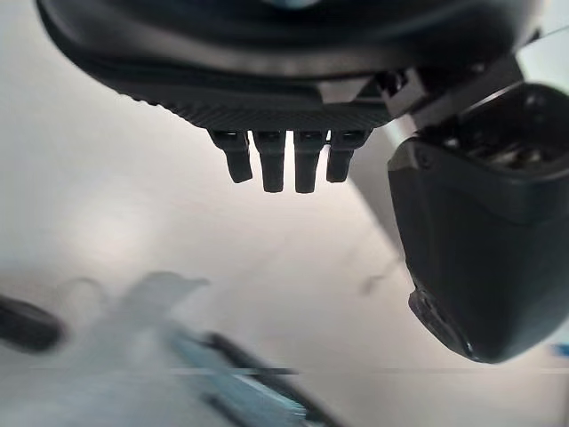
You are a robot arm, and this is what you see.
Input: If you stretched a string from pixel (446, 149) straight to pixel (221, 329), how long would it be? Answer in inches. Roughly is fine. Just the number.
Output: 25
Input: is the camera less than 1 inch away from pixel (484, 330)
Output: no
Input: camera to pixel (355, 285) distance pls
Answer in inches. Roughly is fine. Just the number.
Output: 33
Input: Is pixel (413, 228) nearer than 1 inch to the camera or not?
Output: no
Input: How far away does pixel (446, 149) sit from the point where this was shot? Answer in inches. Roughly is fine. Just the number.
Output: 2
